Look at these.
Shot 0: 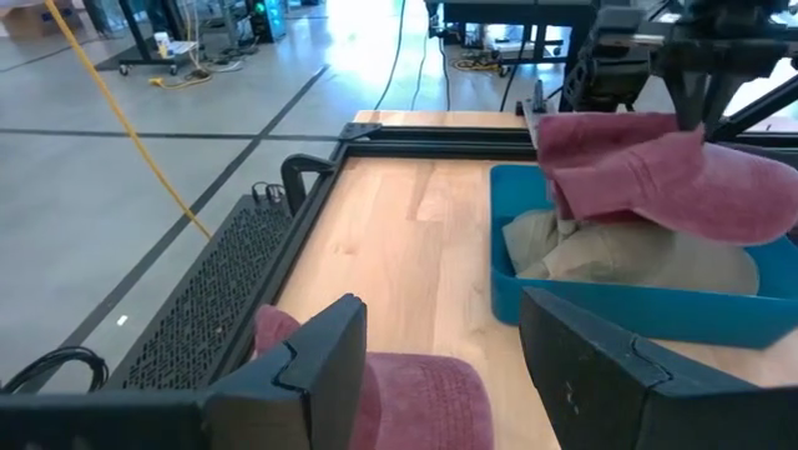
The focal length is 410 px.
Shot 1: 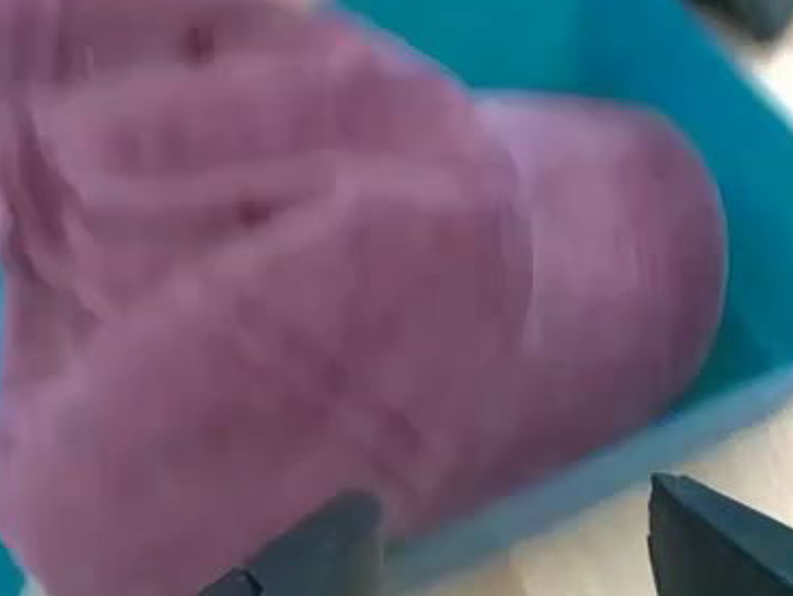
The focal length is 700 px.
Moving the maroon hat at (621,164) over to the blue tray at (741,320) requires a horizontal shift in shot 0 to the right.
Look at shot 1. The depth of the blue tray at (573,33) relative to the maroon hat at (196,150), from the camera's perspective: farther.
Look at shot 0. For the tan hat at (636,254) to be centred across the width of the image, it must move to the left.
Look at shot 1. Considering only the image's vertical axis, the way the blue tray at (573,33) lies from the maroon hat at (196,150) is up.
